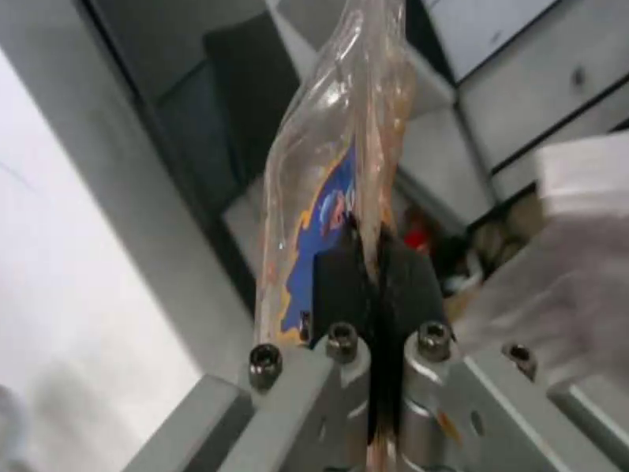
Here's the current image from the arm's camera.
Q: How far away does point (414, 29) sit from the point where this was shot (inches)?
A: roughly 62.0 in
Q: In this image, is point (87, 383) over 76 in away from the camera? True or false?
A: false
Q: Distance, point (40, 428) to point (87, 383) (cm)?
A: roughly 19.1 cm
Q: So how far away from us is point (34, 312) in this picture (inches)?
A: roughly 32.0 in
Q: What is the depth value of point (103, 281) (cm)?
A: roughly 75.4 cm
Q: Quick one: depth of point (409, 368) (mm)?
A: roughly 89 mm
